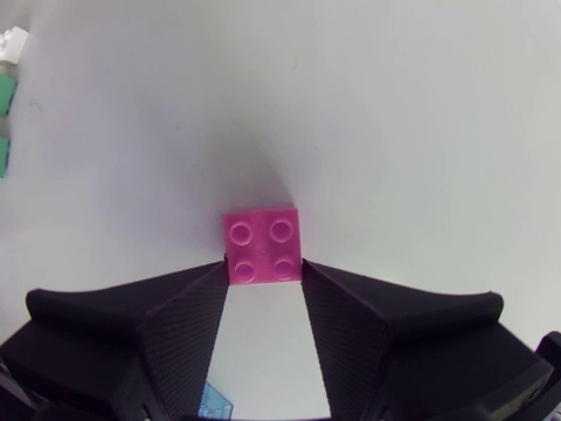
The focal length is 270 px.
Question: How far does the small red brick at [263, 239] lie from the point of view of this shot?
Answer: Close to 4.6 inches.

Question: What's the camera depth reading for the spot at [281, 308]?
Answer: I'd say 5.1 inches.

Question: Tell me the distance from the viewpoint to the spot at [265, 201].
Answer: It's roughly 4.9 inches from the lens.

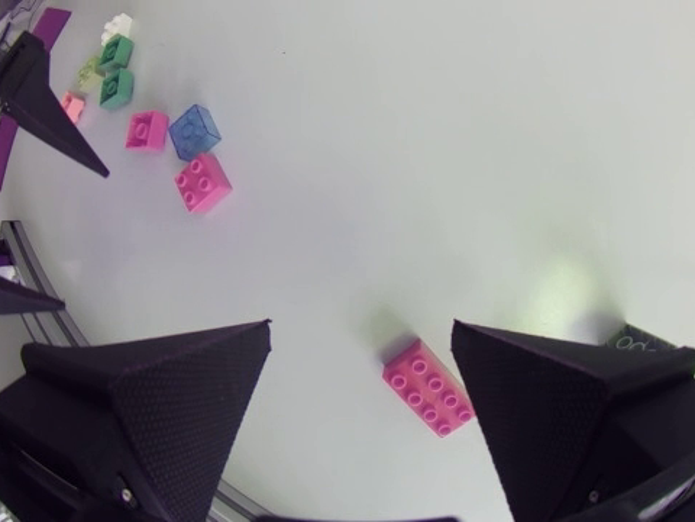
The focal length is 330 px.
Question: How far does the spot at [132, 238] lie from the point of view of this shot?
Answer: Close to 9.8 inches.

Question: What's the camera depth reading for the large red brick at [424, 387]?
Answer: I'd say 7.5 inches.

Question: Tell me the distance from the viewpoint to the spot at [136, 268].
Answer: It's roughly 9.9 inches from the lens.

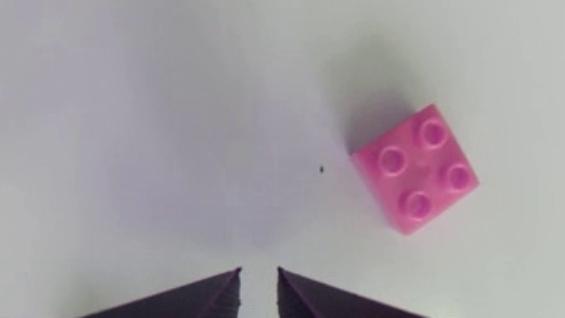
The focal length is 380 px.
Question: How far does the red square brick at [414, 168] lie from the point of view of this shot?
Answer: Close to 4.5 inches.

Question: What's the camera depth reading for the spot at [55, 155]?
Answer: I'd say 5.5 inches.

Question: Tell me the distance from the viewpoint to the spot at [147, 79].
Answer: It's roughly 5.4 inches from the lens.

